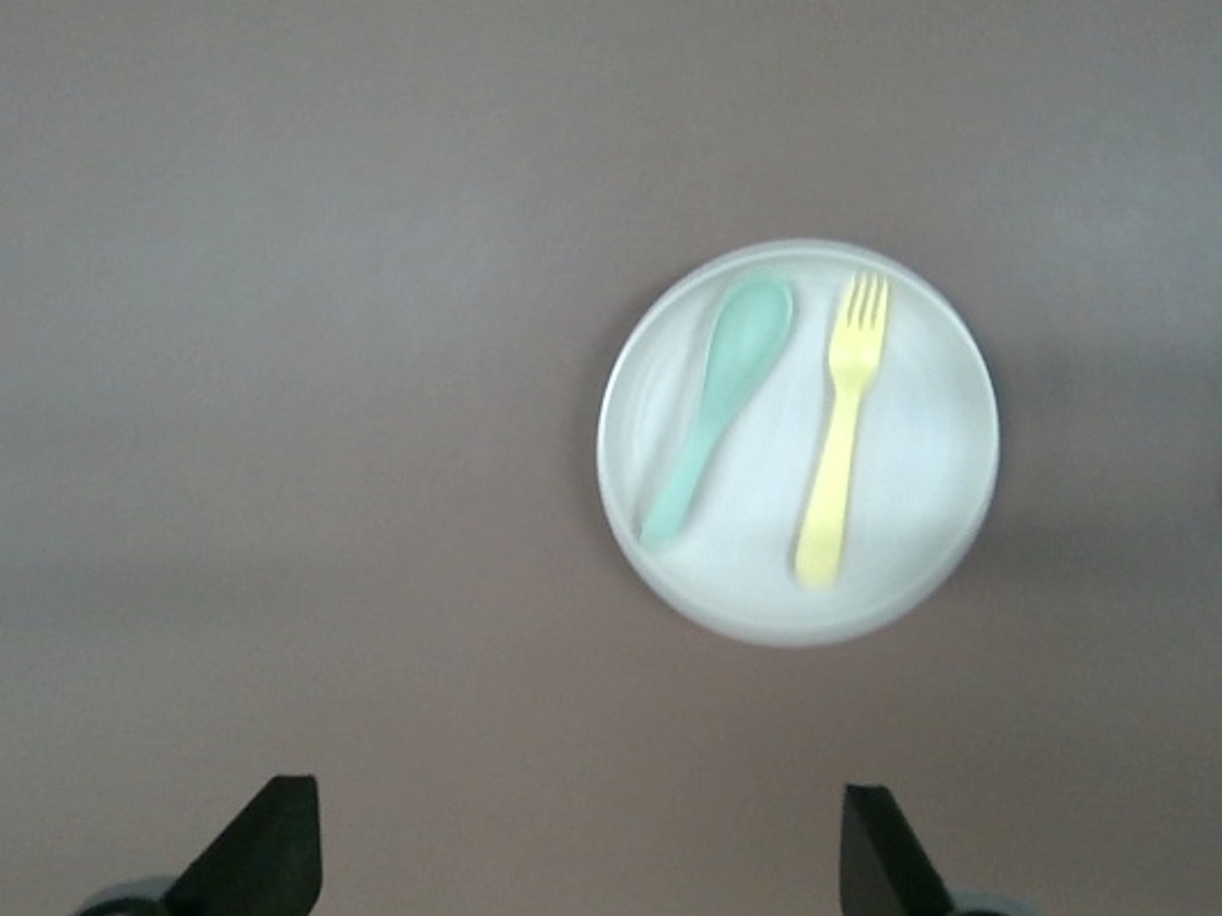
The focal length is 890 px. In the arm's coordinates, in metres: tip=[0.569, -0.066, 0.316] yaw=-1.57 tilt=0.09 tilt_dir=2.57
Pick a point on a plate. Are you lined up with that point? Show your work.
Plate: at (928, 448)
Where the gripper would land: (647, 521)
Error right in the picture ~ 0.147 m
Error up in the picture ~ 0.036 m
Picture right, in the arm's axes = (cos(yaw), sin(yaw)) = (cos(-1.57), sin(-1.57)) = (0.001, -1.000)
Picture up, in the arm's axes = (-sin(yaw), cos(yaw)) = (1.000, 0.001)
Move = error right * picture right + error up * picture up = 0.147 * (0.001, -1.000) + 0.036 * (1.000, 0.001) = (0.036, -0.147) m
Target = tip + move = (0.569, -0.066) + (0.036, -0.147) = (0.605, -0.213) m
Distance to move = sqrt(0.036**2 + (-0.147)**2) = 0.151 m
Lined up (within 0.02 m)? 0.151 >= 0.02, so no
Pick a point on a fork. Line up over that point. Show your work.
Fork: at (855, 341)
Where the gripper would land: (647, 521)
Error right in the picture ~ 0.107 m
Error up in the picture ~ 0.092 m
Picture right, in the arm's axes = (cos(yaw), sin(yaw)) = (cos(-1.57), sin(-1.57)) = (0.001, -1.000)
Picture up, in the arm's axes = (-sin(yaw), cos(yaw)) = (1.000, 0.001)
Move = error right * picture right + error up * picture up = 0.107 * (0.001, -1.000) + 0.092 * (1.000, 0.001) = (0.092, -0.107) m
Target = tip + move = (0.569, -0.066) + (0.092, -0.107) = (0.661, -0.173) m
Distance to move = sqrt(0.092**2 + (-0.107)**2) = 0.141 m
Lined up already (within 0.02 m)? 0.141 >= 0.02, so no
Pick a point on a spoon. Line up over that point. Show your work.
Spoon: at (754, 316)
Where the gripper would land: (647, 521)
Error right in the picture ~ 0.056 m
Error up in the picture ~ 0.105 m
Picture right, in the arm's axes = (cos(yaw), sin(yaw)) = (cos(-1.57), sin(-1.57)) = (0.001, -1.000)
Picture up, in the arm's axes = (-sin(yaw), cos(yaw)) = (1.000, 0.001)
Move = error right * picture right + error up * picture up = 0.056 * (0.001, -1.000) + 0.105 * (1.000, 0.001) = (0.105, -0.056) m
Target = tip + move = (0.569, -0.066) + (0.105, -0.056) = (0.674, -0.122) m
Distance to move = sqrt(0.105**2 + (-0.056)**2) = 0.119 m
Lined up already (within 0.02 m)? 0.119 >= 0.02, so no
